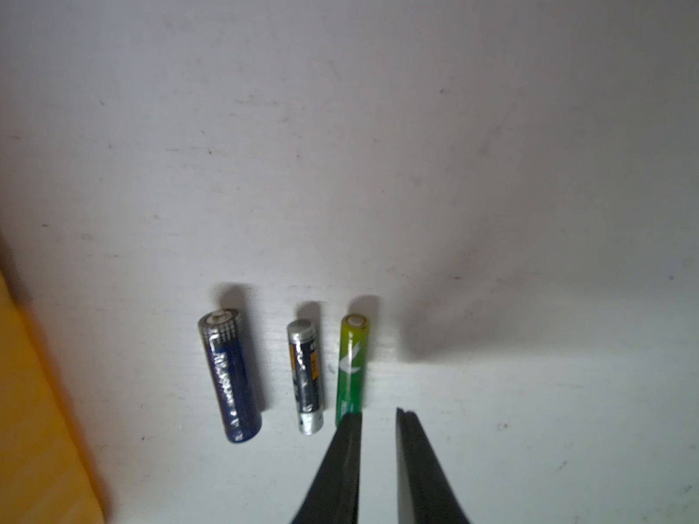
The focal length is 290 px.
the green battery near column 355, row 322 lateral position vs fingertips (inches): left: 0.3
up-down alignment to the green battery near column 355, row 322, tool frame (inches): up: 0.9
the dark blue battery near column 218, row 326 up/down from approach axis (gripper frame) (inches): up: 1.1
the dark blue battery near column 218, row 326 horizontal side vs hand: left
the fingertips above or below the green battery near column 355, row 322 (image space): below
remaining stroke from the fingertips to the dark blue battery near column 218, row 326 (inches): 0.5
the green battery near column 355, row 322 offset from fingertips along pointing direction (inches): 0.8
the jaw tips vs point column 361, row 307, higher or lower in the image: lower
